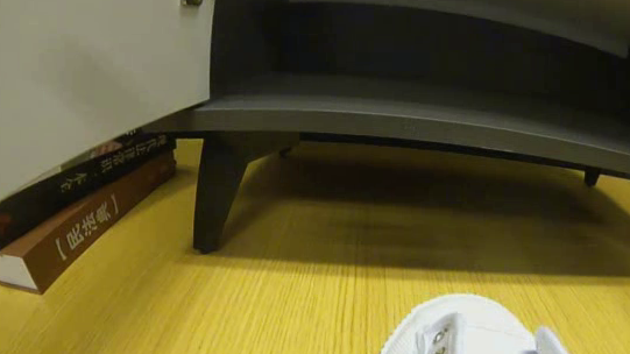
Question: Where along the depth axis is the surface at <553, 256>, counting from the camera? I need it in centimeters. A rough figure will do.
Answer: about 25 centimeters

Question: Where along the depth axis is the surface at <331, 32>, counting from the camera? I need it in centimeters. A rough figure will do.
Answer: about 42 centimeters

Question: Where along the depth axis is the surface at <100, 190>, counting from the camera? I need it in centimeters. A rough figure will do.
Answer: about 30 centimeters

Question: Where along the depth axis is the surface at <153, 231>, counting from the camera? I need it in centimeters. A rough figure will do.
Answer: about 31 centimeters

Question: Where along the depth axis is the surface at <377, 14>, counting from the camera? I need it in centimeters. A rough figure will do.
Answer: about 40 centimeters

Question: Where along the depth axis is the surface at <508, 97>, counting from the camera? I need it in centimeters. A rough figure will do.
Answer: about 36 centimeters

